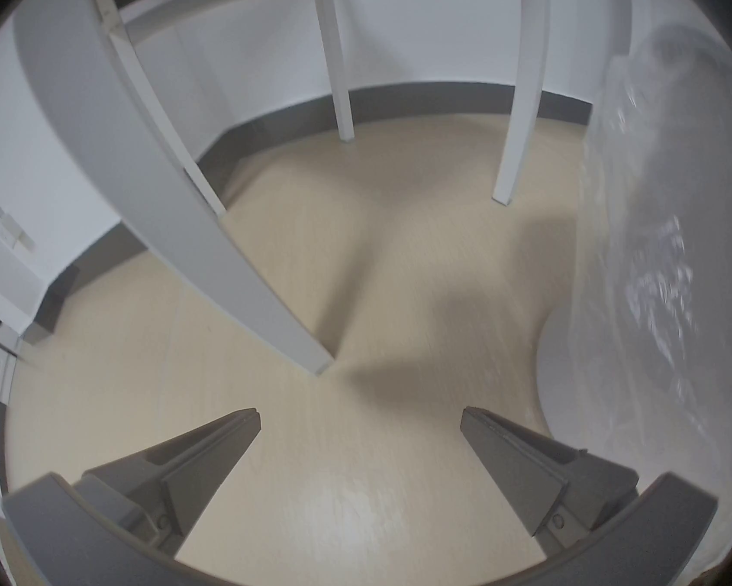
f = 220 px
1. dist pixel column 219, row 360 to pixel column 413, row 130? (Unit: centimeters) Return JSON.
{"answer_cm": 59.3}
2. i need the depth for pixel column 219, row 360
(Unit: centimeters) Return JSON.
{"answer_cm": 21.4}
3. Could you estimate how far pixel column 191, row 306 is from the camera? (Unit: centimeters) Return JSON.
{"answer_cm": 26.3}
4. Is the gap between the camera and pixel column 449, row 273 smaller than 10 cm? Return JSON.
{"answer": false}
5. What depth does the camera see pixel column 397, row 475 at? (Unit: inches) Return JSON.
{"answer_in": 5.6}
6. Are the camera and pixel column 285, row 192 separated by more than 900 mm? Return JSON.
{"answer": false}
